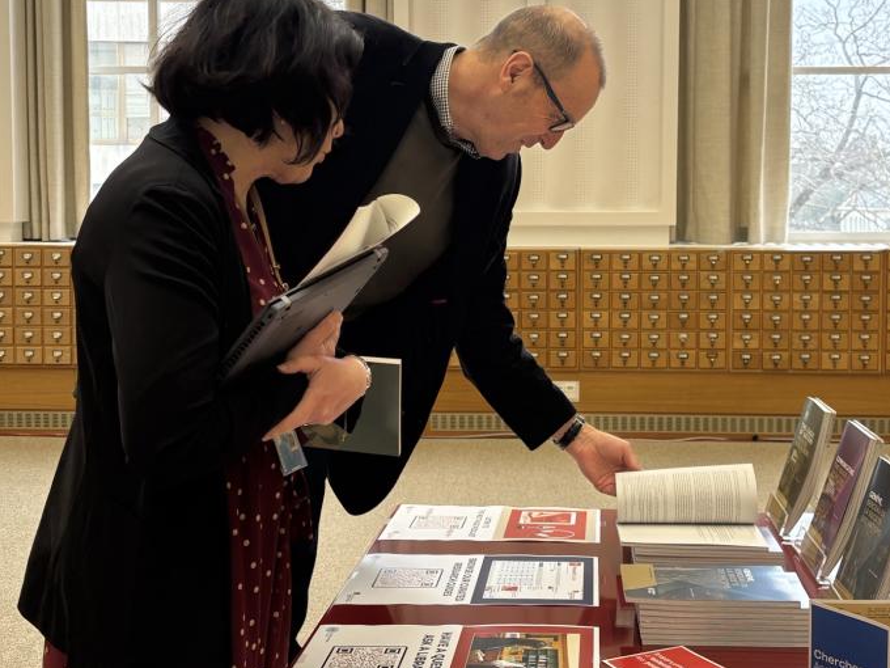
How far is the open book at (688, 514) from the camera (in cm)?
205.5
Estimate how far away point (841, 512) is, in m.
1.836
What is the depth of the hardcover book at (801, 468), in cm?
210.9
